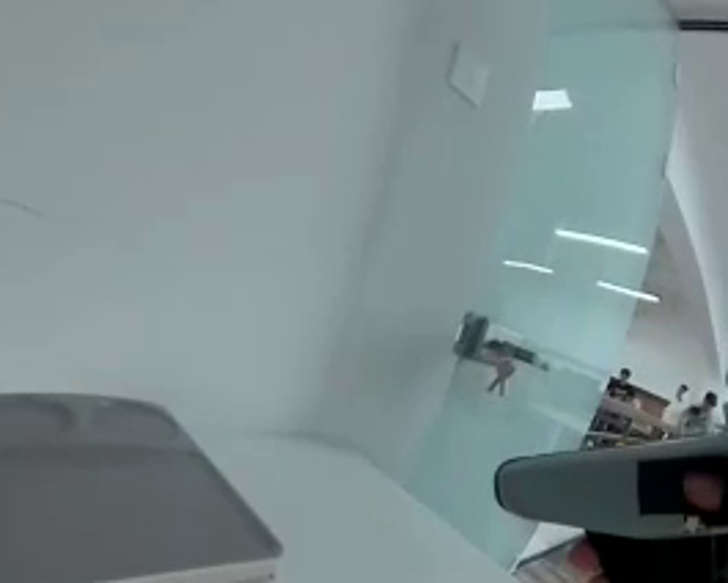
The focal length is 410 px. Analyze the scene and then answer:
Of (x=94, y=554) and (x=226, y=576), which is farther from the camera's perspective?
(x=226, y=576)

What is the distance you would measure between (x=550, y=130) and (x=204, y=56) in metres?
0.673

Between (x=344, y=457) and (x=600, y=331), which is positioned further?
(x=600, y=331)

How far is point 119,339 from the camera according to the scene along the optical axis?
1.480 feet

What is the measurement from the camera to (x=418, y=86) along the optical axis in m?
0.696

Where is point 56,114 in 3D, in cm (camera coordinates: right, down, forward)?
(-30.6, -21.7, 38.1)

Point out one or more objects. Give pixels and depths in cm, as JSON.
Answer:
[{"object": "gray lid", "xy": [92, 496], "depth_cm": 19.1}]

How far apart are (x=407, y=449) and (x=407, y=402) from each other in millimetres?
84

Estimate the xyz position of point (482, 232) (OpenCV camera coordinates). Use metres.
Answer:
(0.213, -0.110, 0.808)

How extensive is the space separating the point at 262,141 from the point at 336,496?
463 millimetres

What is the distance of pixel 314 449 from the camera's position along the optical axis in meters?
0.619

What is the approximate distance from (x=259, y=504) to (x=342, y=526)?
9.8 centimetres

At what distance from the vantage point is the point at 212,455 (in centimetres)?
47.0

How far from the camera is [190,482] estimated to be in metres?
0.253

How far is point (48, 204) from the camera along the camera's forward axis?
0.385 metres

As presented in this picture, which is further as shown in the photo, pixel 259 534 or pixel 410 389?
pixel 410 389

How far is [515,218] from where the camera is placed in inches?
32.85

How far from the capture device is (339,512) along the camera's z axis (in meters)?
0.441
